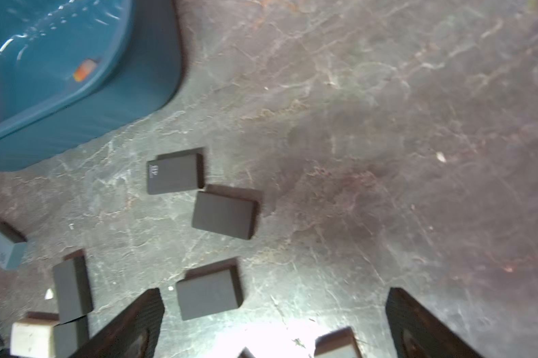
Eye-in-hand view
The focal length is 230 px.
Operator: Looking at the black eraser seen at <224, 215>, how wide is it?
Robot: 2.4 cm
